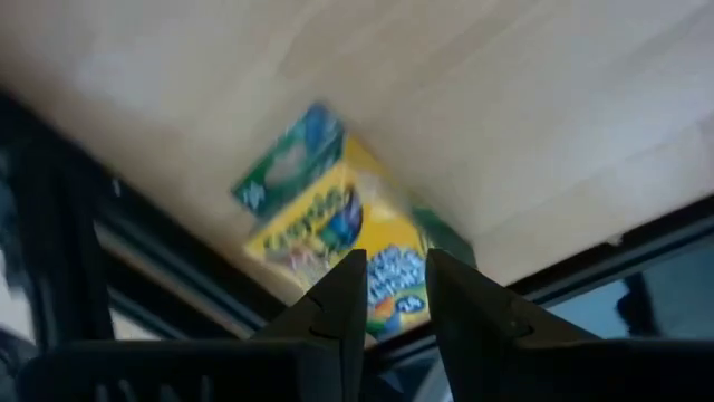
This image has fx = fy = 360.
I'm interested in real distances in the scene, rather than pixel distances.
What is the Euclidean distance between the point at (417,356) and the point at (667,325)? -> about 6.3 inches
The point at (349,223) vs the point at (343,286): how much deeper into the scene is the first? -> about 3.5 inches
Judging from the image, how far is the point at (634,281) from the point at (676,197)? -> about 2.1 inches
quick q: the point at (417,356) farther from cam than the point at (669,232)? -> yes
